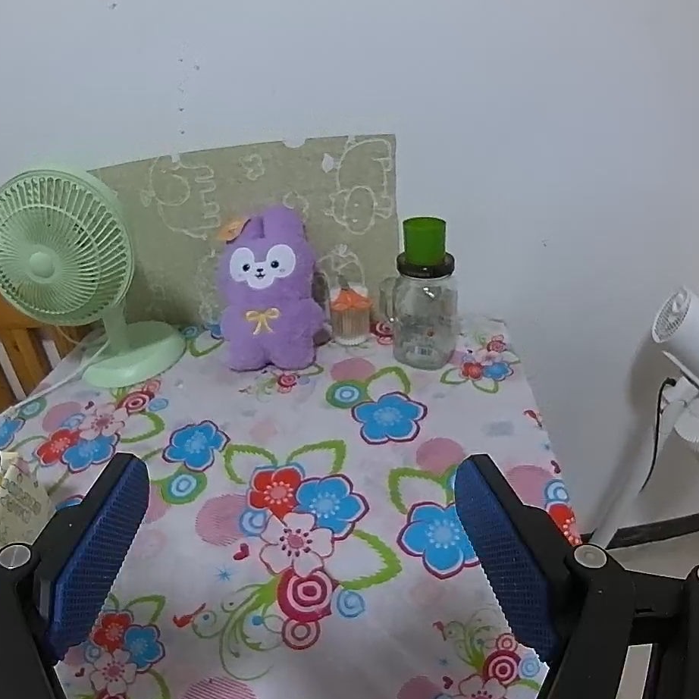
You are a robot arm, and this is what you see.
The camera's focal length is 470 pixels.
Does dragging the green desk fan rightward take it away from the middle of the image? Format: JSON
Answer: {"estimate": "no"}
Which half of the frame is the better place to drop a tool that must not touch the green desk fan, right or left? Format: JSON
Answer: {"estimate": "right"}
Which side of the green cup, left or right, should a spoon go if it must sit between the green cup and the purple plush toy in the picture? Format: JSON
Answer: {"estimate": "left"}
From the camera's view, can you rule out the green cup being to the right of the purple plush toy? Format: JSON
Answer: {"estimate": "no"}
